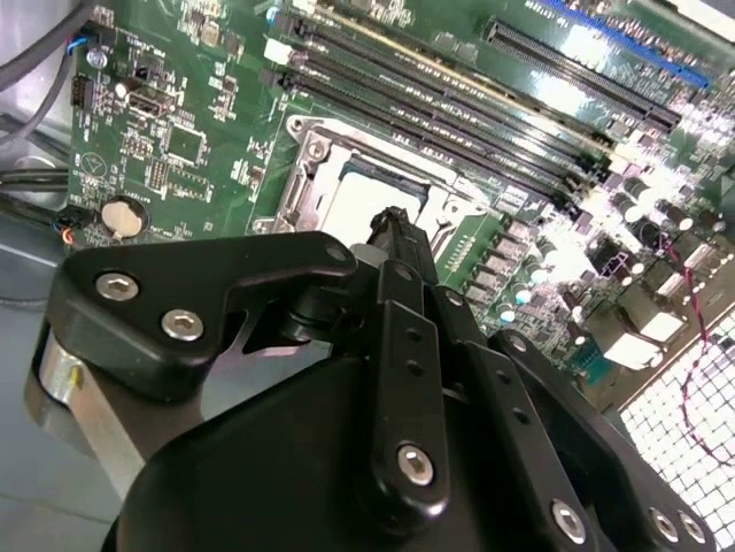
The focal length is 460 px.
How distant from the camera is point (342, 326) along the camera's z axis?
113 mm

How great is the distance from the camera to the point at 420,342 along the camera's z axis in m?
0.094

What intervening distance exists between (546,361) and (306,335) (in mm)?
64

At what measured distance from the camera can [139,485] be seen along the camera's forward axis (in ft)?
0.183

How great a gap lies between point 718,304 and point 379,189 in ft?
0.552

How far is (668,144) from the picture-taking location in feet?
0.667

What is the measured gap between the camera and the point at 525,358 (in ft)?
0.384

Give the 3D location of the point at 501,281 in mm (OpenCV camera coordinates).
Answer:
(73, 5, 245)

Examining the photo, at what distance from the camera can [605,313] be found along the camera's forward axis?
246 mm

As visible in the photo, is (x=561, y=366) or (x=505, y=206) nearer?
(x=505, y=206)

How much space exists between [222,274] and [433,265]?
74 mm

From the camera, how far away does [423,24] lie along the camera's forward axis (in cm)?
18.1

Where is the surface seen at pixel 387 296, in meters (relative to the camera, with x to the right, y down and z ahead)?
(0.005, 0.006, 0.110)

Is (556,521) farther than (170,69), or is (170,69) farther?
(170,69)

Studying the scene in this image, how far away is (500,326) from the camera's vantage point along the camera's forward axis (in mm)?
262

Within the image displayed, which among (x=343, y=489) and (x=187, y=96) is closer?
(x=343, y=489)

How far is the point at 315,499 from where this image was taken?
0.203ft

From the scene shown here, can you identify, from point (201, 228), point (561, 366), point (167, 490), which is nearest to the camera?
point (167, 490)

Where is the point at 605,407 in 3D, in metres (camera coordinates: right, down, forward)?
(0.134, 0.076, 0.253)

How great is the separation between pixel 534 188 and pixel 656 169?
5.7 centimetres

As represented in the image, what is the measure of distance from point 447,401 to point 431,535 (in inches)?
1.25

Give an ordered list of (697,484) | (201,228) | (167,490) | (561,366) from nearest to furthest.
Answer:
1. (167,490)
2. (697,484)
3. (201,228)
4. (561,366)

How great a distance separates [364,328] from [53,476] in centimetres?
14.5
